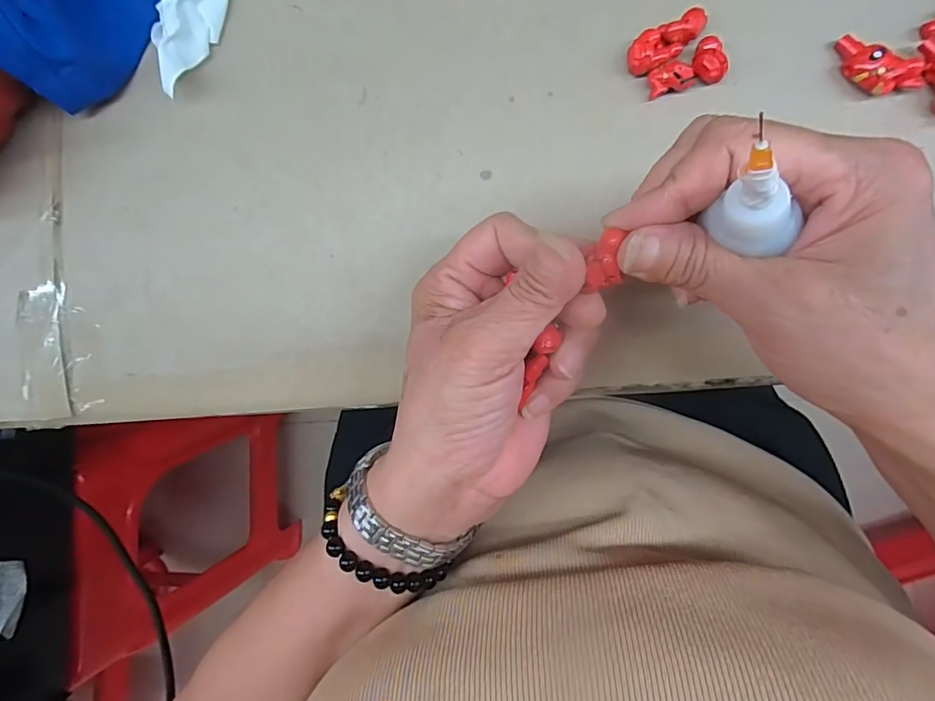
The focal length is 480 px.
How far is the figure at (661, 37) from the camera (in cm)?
23.7
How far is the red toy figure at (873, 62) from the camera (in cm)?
22.2
